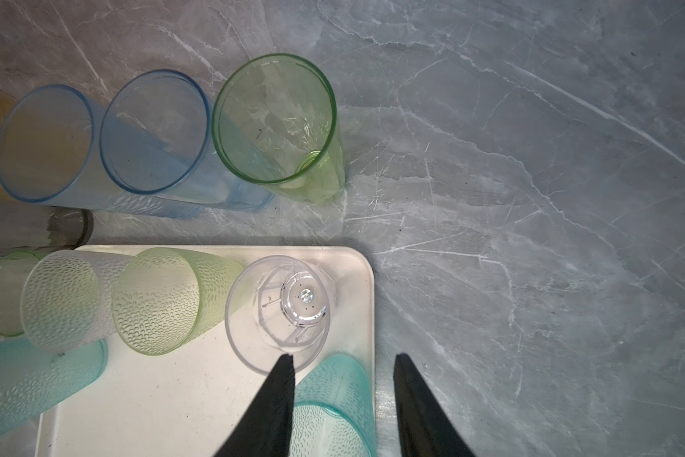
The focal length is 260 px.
- The tray located at (163, 405) is the destination. Which way should the dimpled teal tumbler located at (332, 400) be pushed: left or right?
- left
- So to get the dimpled teal tumbler located at (332, 400) to the tray located at (163, 405), are we moving it closer to the camera or farther from the camera?
- farther
